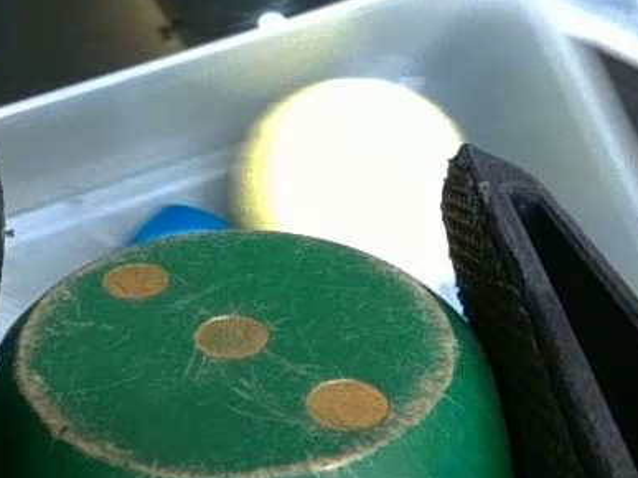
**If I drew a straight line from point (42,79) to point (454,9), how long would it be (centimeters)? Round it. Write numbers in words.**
thirteen centimetres

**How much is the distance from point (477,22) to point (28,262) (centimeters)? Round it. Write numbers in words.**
fifteen centimetres

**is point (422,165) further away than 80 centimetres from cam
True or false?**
false

